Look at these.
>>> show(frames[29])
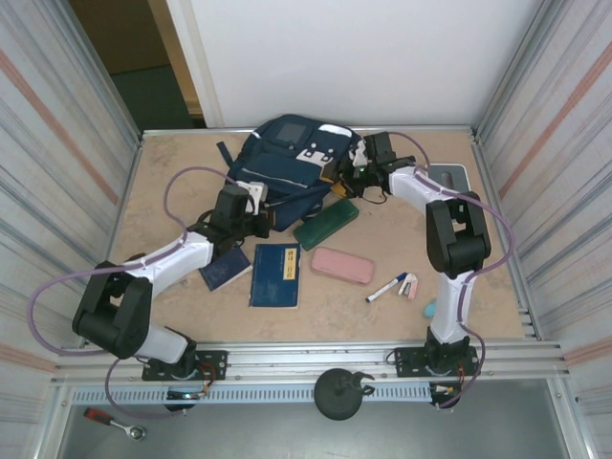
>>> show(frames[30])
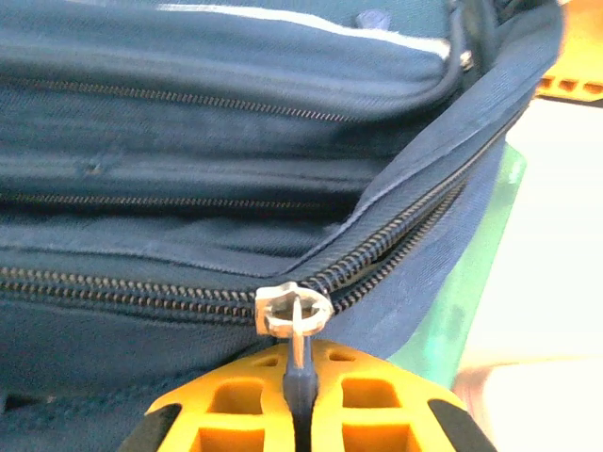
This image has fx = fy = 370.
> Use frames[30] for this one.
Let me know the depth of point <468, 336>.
About 237 mm
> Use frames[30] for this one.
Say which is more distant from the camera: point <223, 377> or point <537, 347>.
Point <537, 347>
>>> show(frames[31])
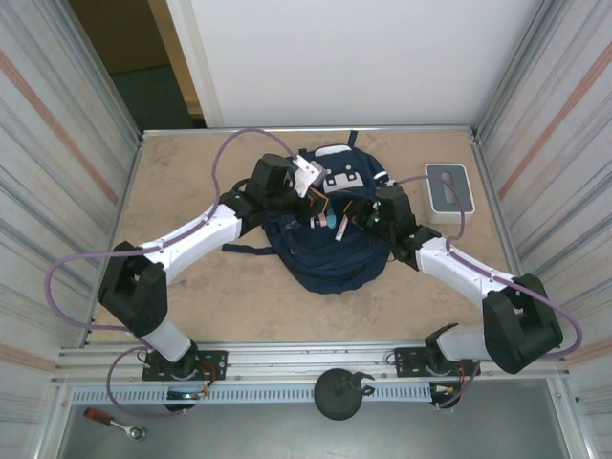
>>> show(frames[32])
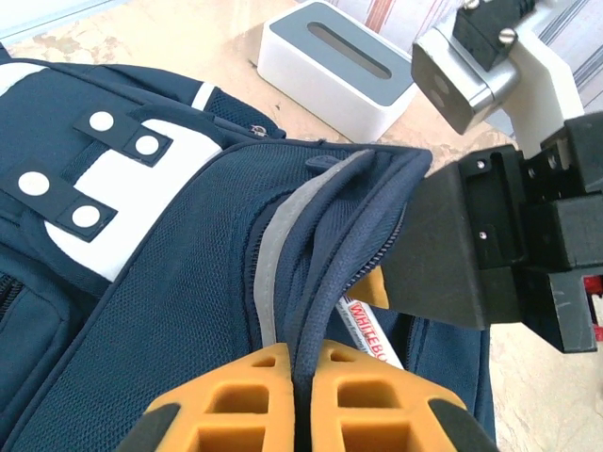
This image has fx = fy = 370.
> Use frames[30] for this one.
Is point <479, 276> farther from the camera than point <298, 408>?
Yes
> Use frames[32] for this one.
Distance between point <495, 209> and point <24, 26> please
About 517 mm
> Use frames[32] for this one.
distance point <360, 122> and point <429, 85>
About 259 mm
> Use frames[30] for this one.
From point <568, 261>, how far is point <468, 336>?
About 124 mm
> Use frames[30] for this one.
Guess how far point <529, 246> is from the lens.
About 282 mm
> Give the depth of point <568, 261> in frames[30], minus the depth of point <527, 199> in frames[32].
164 mm
